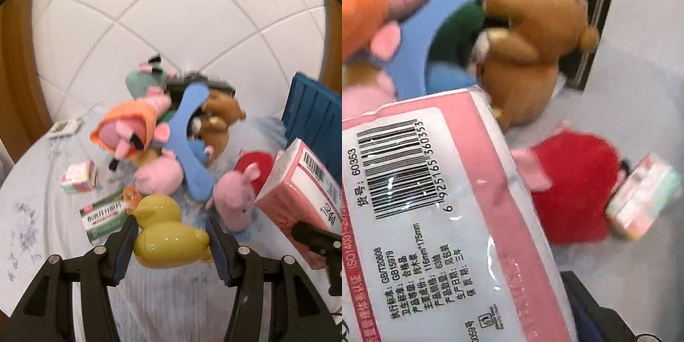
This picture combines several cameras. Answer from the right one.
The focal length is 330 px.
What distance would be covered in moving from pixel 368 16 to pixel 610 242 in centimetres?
35.6

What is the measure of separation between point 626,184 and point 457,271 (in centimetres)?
25.0

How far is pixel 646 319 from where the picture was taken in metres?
0.314

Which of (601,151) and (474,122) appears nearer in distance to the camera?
(474,122)

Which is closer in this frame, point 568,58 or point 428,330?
point 428,330

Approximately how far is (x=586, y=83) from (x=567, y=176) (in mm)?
327

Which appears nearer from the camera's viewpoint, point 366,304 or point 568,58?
point 366,304

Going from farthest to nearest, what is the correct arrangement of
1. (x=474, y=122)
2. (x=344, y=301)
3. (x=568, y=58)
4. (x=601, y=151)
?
(x=568, y=58) → (x=601, y=151) → (x=474, y=122) → (x=344, y=301)

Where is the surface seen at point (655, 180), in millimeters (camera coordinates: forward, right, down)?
(293, 136, 8)

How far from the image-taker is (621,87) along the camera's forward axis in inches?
22.44

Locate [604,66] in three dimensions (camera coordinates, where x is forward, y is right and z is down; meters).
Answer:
(0.602, 0.183, -0.194)

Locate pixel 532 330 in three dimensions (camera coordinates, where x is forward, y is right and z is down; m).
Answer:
(0.088, 0.008, 0.045)

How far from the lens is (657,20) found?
589 mm

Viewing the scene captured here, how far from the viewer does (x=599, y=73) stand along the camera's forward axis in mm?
582

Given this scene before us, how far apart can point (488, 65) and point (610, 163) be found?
176 millimetres

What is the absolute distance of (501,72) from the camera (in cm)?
36.1

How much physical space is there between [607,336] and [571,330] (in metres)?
0.013

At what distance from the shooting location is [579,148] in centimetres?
28.5

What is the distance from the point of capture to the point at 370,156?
0.319ft

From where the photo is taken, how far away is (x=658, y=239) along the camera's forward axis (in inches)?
14.90

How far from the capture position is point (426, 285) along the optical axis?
0.086 meters

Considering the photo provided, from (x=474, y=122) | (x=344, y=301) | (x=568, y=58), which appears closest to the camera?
(x=344, y=301)
